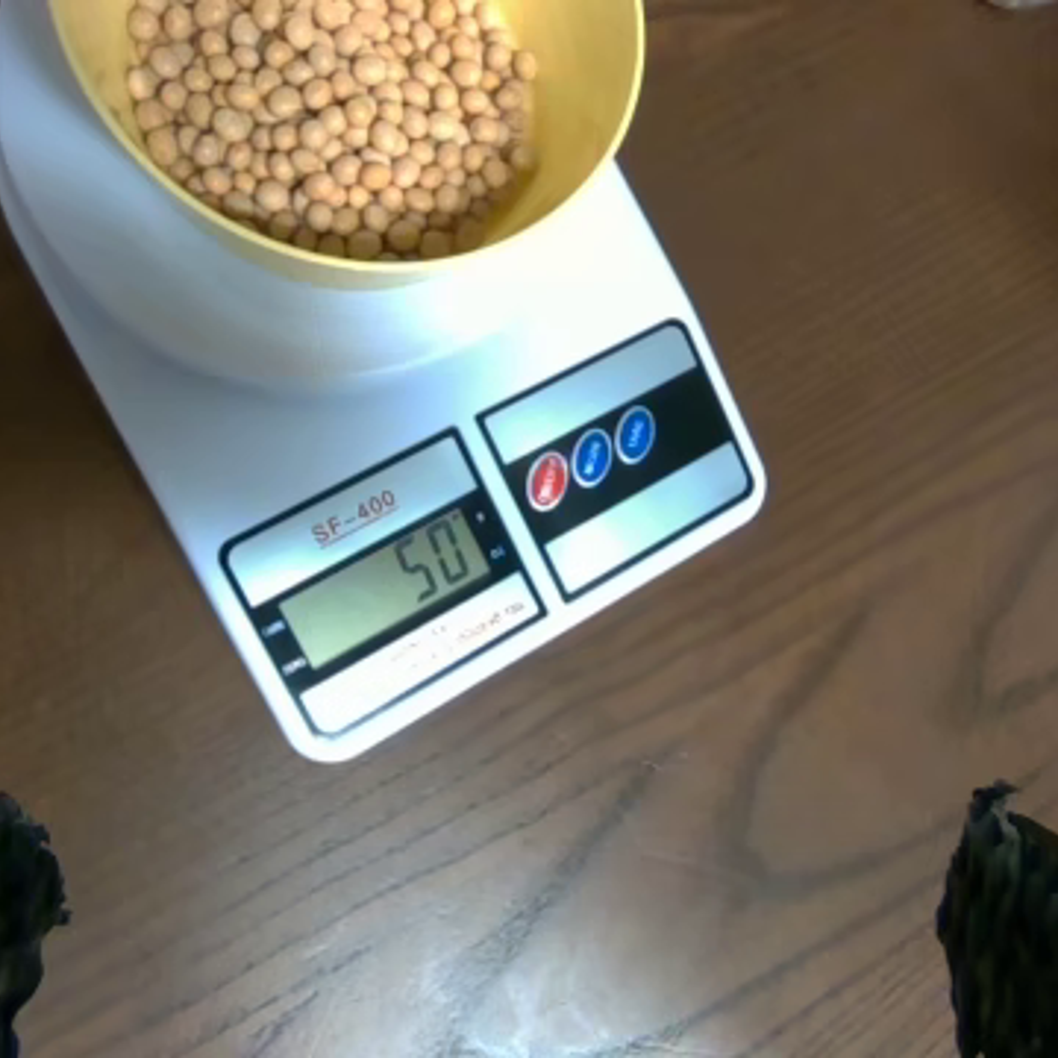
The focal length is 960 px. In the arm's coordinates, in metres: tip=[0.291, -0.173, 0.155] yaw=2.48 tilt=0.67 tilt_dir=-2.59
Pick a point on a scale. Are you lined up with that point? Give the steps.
Scale: at (445, 454)
Going straight down, the gripper lands at: (343, 760)
Offset right in the picture ≈ 0.022 m
Offset up in the picture ≈ 0.077 m
Picture right, in the arm's axes = (cos(yaw), sin(yaw)) = (cos(2.48), sin(2.48)) = (-0.789, 0.614)
Picture up, in the arm's axes = (-sin(yaw), cos(yaw)) = (-0.614, -0.789)
Move = offset right × picture right + offset up × picture up = 0.022 × (-0.789, 0.614) + 0.077 × (-0.614, -0.789) = (-0.065, -0.047) m
Goal = tip + move = (0.291, -0.173) + (-0.065, -0.047) = (0.226, -0.220) m
Length of the move = √((-0.065)² + (-0.047)²) = 0.080 m
Lined up (within 0.02 m)? 0.080 ≥ 0.02, so no
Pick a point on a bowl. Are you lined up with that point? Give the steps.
Bowl: at (606, 54)
Going straight down, the gripper lands at: (343, 760)
Offset right in the picture ≈ 0.046 m
Offset up in the picture ≈ 0.156 m
Picture right, in the arm's axes = (cos(yaw), sin(yaw)) = (cos(2.48), sin(2.48)) = (-0.789, 0.614)
Picture up, in the arm's axes = (-sin(yaw), cos(yaw)) = (-0.614, -0.789)
Move = offset right × picture right + offset up × picture up = 0.046 × (-0.789, 0.614) + 0.156 × (-0.614, -0.789) = (-0.132, -0.095) m
Goal = tip + move = (0.291, -0.173) + (-0.132, -0.095) = (0.159, -0.268) m
Length of the move = √((-0.132)² + (-0.095)²) = 0.163 m
Lined up (within 0.02 m)? 0.163 ≥ 0.02, so no
